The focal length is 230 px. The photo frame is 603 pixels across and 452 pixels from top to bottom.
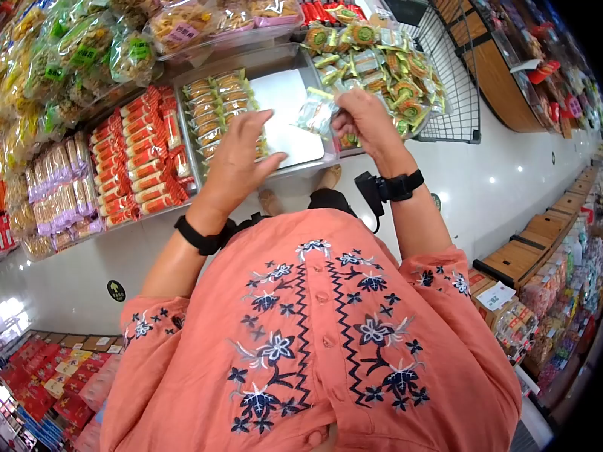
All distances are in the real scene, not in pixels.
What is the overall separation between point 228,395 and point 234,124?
12.28 inches

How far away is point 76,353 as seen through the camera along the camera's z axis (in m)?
1.014

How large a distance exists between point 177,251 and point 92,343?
2.037m

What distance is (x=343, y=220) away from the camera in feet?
1.163

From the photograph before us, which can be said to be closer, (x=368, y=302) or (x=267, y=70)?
(x=368, y=302)

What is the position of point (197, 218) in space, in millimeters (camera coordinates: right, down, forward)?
(-147, -10, 305)

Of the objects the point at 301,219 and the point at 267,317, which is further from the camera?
the point at 301,219

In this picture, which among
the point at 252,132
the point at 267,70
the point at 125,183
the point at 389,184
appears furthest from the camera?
the point at 267,70

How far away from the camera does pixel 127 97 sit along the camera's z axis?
0.356 m

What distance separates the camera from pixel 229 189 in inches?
11.87

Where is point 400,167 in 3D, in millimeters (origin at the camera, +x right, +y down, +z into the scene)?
(143, -82, 304)

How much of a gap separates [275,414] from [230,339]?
2.91 inches

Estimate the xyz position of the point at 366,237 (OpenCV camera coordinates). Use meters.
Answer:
(0.093, 0.016, 0.322)

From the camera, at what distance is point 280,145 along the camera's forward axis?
1.693ft

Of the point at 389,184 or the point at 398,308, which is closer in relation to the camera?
the point at 398,308

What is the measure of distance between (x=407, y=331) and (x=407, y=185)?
8.45 inches

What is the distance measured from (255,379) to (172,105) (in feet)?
1.646

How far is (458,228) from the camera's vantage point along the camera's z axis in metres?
1.691

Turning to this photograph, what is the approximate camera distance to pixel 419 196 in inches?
12.22

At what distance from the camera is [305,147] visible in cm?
51.1

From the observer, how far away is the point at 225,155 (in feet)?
0.963

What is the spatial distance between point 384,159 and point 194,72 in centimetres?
43.7

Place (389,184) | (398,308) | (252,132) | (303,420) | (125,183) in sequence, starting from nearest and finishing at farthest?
(303,420) → (398,308) → (252,132) → (389,184) → (125,183)
